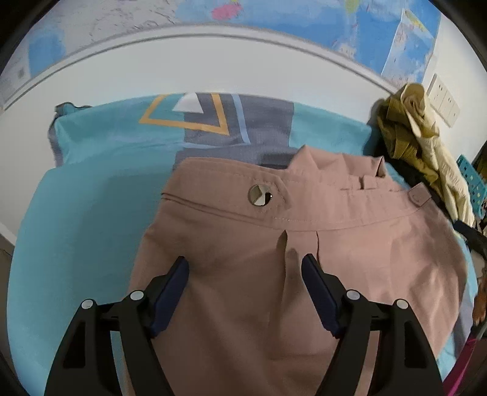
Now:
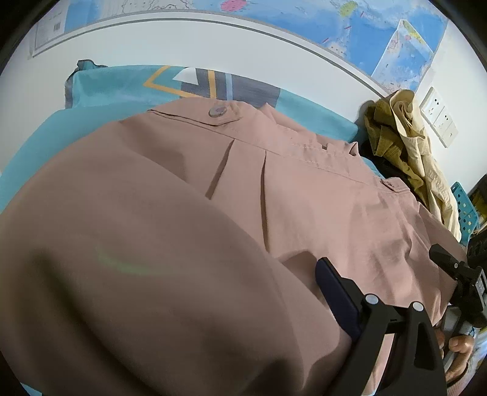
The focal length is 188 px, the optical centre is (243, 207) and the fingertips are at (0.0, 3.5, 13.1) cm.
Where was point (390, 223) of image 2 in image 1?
[419, 248]
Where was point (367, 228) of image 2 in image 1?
[405, 263]
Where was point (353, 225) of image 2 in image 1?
[394, 265]
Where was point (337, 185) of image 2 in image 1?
[379, 234]
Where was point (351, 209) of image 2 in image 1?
[390, 248]
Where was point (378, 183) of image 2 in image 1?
[407, 202]
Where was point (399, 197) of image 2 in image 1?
[423, 212]
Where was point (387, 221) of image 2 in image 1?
[417, 247]
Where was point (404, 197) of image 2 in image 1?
[427, 211]
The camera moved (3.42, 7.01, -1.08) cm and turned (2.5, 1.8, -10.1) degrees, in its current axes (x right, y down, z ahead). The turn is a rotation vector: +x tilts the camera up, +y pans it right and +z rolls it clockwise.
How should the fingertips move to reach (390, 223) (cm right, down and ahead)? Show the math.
Match in image 1: (419, 248)
Lens distortion: too large to triangulate
Estimated depth ≈ 15.9 cm
Right of the camera ≈ 16.1 cm
Down from the camera ≈ 1.7 cm
From the fingertips = (right, down, depth) - fingertips = (16.1, 1.7, 15.9) - (0.0, 3.5, 13.1) = (16.1, -1.8, 2.8) cm
Between the fingers? no
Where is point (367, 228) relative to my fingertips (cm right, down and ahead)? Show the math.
Match in image 1: (405, 263)
Lens distortion: too large to triangulate
Estimated depth ≈ 15.0 cm
Right of the camera ≈ 11.9 cm
Down from the camera ≈ 2.0 cm
From the fingertips = (right, down, depth) - fingertips = (11.9, 2.0, 15.0) - (0.0, 3.5, 13.1) = (11.9, -1.5, 1.9) cm
Between the fingers? no
